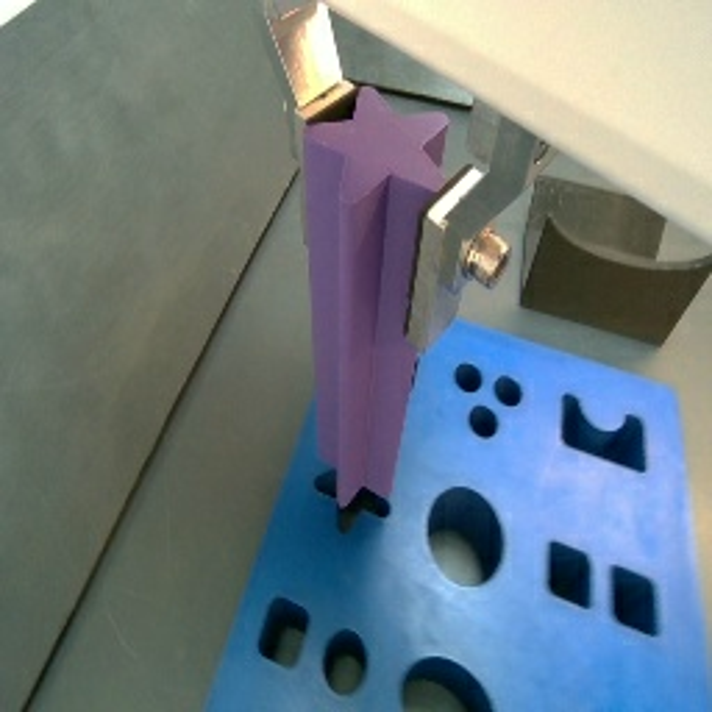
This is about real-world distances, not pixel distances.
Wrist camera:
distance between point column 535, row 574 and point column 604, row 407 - 0.105 m.
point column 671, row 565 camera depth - 0.236 m.
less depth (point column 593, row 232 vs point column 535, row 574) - Point column 535, row 574.
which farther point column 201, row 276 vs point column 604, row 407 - Point column 201, row 276.
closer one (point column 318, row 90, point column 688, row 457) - Point column 318, row 90.
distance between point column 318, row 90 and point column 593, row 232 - 0.371 m.
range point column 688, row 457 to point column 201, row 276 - 0.398 m.
